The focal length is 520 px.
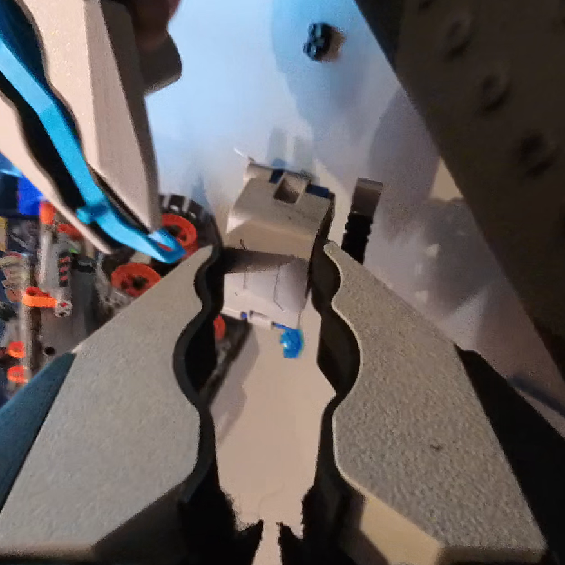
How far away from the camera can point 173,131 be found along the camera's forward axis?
1.407 ft

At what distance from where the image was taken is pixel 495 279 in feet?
0.50

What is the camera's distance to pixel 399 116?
0.19m

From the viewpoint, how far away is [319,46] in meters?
0.23

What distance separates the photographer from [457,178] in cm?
14.1

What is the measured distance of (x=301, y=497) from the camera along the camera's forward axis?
0.24 metres

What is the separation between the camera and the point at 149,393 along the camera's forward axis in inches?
3.30

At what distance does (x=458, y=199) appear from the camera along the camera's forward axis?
0.538 ft
